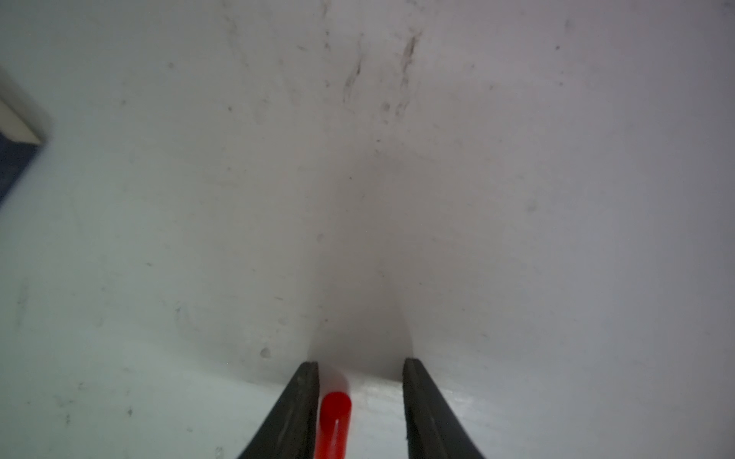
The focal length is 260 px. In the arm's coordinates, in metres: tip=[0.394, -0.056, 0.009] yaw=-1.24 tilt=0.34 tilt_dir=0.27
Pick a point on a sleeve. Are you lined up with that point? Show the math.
Sleeve: at (335, 417)
Going straight down, the gripper lands at: (363, 370)
Offset right in the picture: about -0.010 m
Offset up in the picture: about -0.014 m
Picture right, in the arm's axes = (cos(yaw), sin(yaw)) = (cos(-1.24), sin(-1.24)) = (0.325, -0.946)
Picture up, in the arm's axes = (-sin(yaw), cos(yaw)) = (0.946, 0.325)
Move = offset right * picture right + offset up * picture up = -0.010 * (0.325, -0.946) + (-0.014) * (0.946, 0.325) = (-0.016, 0.005) m
Goal = tip + move = (0.394, -0.056) + (-0.016, 0.005) = (0.378, -0.051) m
Length of the move = sqrt((-0.016)^2 + 0.005^2) = 0.017 m
Lined up (within 0.02 m)? 0.017 < 0.02, so yes
